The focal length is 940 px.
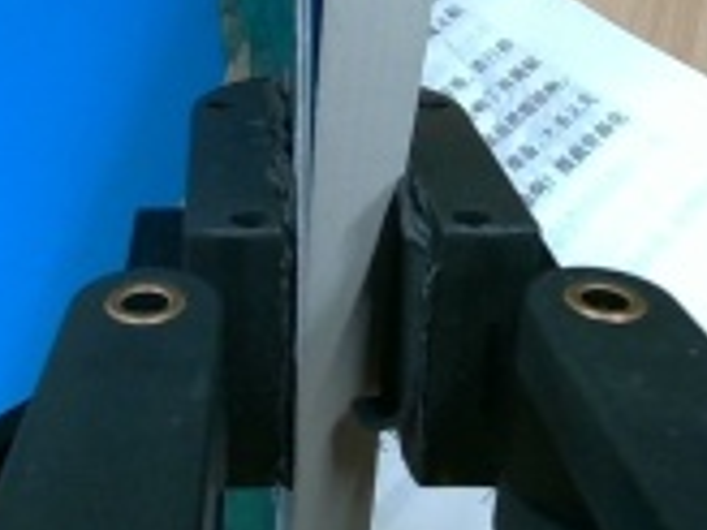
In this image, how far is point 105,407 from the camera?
0.208 feet

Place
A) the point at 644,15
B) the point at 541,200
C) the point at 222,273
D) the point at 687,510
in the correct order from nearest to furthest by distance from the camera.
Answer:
the point at 687,510
the point at 222,273
the point at 541,200
the point at 644,15

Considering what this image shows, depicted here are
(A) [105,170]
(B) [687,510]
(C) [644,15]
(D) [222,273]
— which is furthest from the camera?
(C) [644,15]

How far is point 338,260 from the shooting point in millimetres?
87

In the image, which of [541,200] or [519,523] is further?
[541,200]

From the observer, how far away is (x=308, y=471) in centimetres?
9.5

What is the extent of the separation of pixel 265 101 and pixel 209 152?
15 millimetres

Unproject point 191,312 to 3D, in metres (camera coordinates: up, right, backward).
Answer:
(-0.004, -0.013, -0.074)

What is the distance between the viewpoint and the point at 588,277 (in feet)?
0.264

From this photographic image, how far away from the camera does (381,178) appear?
8.5 centimetres

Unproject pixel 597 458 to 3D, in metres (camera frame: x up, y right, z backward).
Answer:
(-0.013, 0.016, -0.065)

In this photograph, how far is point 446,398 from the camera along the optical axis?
0.085m

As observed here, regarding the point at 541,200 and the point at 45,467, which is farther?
the point at 541,200

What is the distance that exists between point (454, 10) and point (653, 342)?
0.530 ft

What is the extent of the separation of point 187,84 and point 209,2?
0.015 metres

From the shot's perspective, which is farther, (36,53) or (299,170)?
(36,53)

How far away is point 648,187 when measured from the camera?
19.5 centimetres

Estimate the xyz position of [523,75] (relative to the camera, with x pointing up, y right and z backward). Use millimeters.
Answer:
(42, 37, -210)

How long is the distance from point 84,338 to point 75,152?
0.298 feet

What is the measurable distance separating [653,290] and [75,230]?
0.096 meters

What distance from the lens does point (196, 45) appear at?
157 millimetres

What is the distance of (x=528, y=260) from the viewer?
0.269ft

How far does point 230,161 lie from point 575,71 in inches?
5.40
